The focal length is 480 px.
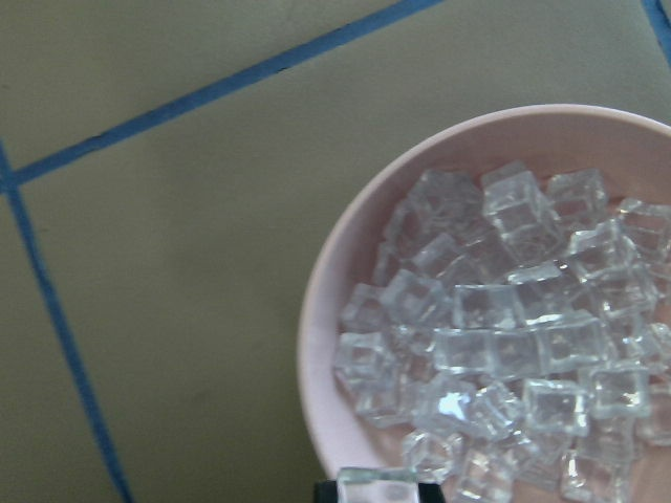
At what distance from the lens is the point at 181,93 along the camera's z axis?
0.994ft

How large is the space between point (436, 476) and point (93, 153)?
27.5cm

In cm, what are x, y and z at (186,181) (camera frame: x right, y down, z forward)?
(-9.4, -4.3, 30.3)

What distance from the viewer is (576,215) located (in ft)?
0.742

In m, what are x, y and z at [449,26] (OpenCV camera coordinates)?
(0.067, -0.133, 0.288)

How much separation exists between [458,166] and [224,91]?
0.157 metres

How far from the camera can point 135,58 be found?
305mm

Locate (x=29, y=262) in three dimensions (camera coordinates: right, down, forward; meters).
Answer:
(-0.198, 0.008, 0.312)

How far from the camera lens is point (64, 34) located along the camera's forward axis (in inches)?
12.19

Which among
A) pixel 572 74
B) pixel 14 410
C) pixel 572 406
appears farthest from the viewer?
pixel 14 410

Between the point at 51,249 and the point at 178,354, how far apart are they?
107mm

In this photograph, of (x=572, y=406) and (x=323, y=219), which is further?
(x=323, y=219)

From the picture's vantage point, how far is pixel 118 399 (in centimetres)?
30.7

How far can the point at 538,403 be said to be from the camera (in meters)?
0.225

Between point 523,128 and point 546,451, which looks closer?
point 523,128

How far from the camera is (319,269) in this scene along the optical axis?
0.195 metres

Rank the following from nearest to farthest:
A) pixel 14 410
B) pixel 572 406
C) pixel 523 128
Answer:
pixel 523 128, pixel 572 406, pixel 14 410

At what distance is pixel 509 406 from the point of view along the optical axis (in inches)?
8.95

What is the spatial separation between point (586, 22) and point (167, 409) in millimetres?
343

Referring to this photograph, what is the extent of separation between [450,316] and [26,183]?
0.277 meters

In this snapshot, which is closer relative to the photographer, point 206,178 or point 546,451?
point 546,451

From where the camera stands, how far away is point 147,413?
305mm

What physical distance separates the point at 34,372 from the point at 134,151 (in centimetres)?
15.7
